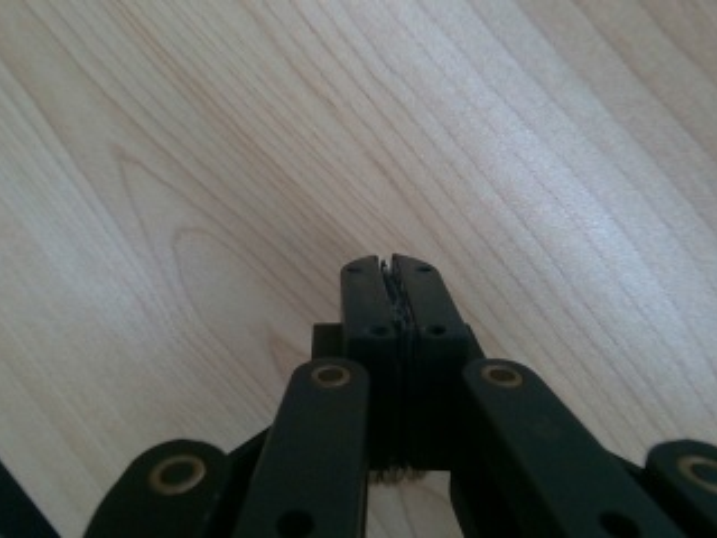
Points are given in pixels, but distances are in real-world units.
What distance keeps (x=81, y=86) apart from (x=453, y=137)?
0.112 meters

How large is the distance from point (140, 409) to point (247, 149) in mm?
87

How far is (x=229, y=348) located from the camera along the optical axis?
14.5cm

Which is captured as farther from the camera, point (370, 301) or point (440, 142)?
point (440, 142)

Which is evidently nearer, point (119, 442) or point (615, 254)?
point (615, 254)

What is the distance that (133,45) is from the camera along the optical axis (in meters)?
0.141

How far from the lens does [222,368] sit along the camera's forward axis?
0.479 feet

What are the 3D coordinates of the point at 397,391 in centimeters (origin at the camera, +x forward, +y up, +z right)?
(8.2, -2.1, 0.7)

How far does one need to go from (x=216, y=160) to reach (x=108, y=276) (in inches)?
1.96

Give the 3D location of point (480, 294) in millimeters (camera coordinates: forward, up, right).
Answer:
(136, -7, 34)

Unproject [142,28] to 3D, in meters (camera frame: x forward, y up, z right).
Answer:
(0.140, 0.071, -0.063)

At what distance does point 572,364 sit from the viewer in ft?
0.441

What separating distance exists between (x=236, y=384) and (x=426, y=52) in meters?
0.109

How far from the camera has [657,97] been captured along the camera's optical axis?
0.126 m

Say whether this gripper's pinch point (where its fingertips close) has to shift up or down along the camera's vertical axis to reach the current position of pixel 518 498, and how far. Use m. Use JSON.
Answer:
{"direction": "down", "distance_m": 0.019}

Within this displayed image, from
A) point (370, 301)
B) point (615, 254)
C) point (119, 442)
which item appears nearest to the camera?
point (370, 301)

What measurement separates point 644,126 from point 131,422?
0.170 metres

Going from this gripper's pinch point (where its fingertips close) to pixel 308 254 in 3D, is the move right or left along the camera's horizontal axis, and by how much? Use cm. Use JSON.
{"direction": "left", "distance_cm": 2.0}

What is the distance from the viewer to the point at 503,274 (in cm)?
13.4

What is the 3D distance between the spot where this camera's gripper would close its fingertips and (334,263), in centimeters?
3.0

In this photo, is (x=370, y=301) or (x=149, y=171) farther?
(x=149, y=171)

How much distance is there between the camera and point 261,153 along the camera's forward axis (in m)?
0.139

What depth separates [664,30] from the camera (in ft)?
0.408

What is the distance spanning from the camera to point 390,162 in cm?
13.5

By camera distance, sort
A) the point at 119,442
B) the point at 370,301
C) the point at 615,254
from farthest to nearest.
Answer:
the point at 119,442 > the point at 615,254 > the point at 370,301

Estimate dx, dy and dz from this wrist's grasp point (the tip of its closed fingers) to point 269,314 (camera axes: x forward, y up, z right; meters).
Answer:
(0.030, -0.007, -0.032)
